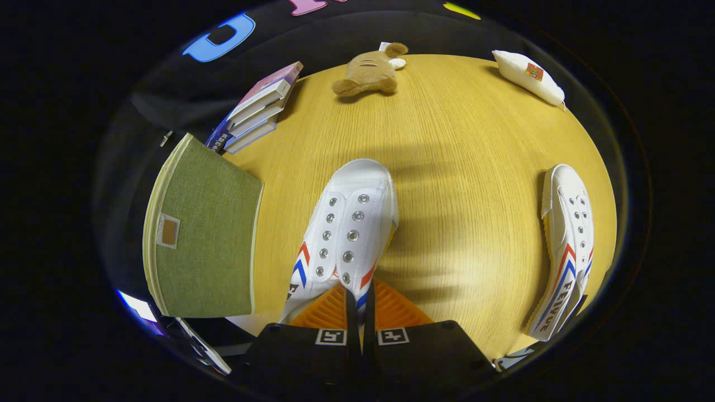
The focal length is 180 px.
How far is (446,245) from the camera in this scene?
0.172 metres

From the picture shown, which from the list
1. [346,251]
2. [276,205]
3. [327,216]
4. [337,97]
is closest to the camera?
[346,251]

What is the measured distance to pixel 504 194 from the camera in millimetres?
167

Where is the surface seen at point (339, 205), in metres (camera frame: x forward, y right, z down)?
(0.157, -0.020, -0.003)

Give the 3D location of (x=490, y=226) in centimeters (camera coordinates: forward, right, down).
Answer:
(16.2, 13.7, 2.2)

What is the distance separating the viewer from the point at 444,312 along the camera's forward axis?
0.478 feet

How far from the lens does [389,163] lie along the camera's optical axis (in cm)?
22.8

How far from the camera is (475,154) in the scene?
19.5cm

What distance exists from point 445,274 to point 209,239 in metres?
0.294

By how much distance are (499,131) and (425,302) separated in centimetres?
28.2

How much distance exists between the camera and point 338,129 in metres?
0.285

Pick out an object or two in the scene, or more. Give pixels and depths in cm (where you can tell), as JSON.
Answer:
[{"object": "round wooden bench", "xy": [447, 139], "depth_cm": 21.5}, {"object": "green fabric storage box", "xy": [204, 234]}, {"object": "plush bear", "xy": [369, 72], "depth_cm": 24.5}, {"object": "small white pillow", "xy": [528, 77]}]

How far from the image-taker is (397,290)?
0.171 m

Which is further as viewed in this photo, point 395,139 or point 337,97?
point 337,97

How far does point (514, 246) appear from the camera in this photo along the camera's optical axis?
0.473ft

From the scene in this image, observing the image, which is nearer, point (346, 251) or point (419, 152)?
point (346, 251)

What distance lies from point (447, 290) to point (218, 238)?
297 millimetres

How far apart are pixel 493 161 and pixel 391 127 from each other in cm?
15.9
